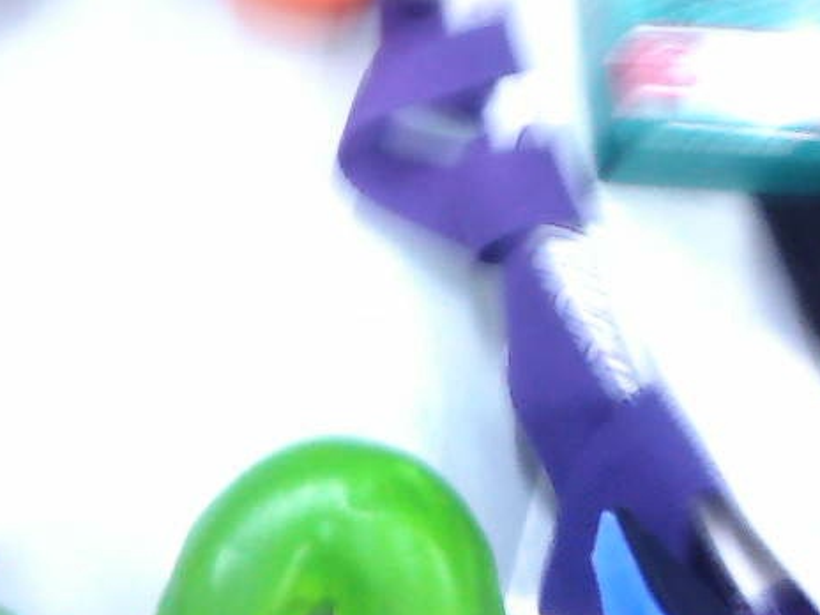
To be in line with the purple strap near column 499, row 175, the fingertips should slide 1.8 inches right.
The separation between the fingertips and the green apple near column 331, row 546 measures 3.5 inches.
The purple strap near column 499, row 175 lies at roughly 9.7 inches from the camera.
